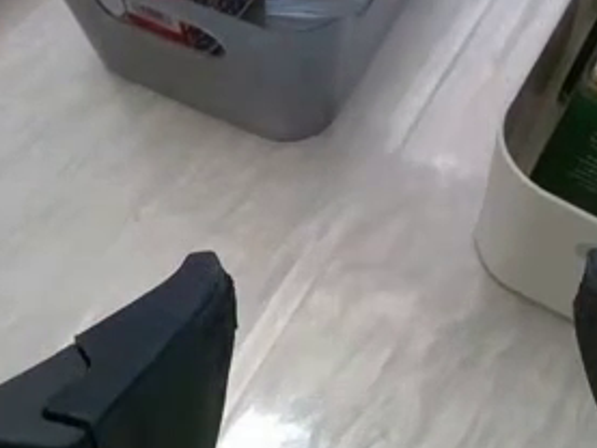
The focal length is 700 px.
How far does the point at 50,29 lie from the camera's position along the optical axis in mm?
350

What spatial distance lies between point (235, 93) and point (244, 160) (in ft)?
0.11

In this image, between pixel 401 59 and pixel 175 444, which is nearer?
pixel 175 444

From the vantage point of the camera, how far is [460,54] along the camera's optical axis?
1.100ft

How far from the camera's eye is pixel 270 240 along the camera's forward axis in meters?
0.29

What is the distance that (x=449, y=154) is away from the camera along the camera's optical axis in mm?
310

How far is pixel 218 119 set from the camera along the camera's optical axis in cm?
32.2

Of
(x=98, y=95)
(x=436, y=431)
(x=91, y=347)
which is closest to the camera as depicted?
(x=91, y=347)

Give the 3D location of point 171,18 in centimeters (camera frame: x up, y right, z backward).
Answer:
(7.9, -4.8, -26.5)

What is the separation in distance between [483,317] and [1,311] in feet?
0.62

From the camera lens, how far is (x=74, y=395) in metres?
0.07

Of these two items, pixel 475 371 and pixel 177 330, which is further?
pixel 475 371

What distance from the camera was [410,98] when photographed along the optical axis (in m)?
0.32

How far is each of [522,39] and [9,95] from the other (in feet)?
0.82

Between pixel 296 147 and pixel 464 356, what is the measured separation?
4.58 inches

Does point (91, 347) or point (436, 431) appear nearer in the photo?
point (91, 347)

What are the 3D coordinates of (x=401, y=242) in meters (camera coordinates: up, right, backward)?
(-0.007, 0.043, -0.291)

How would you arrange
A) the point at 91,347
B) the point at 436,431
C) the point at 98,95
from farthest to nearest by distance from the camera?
the point at 98,95, the point at 436,431, the point at 91,347

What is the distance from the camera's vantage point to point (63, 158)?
31.5cm

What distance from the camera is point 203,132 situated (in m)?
0.32

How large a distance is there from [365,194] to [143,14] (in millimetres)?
118

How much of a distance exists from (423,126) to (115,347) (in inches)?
10.26

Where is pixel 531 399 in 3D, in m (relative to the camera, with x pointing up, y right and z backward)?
(-0.065, 0.087, -0.260)
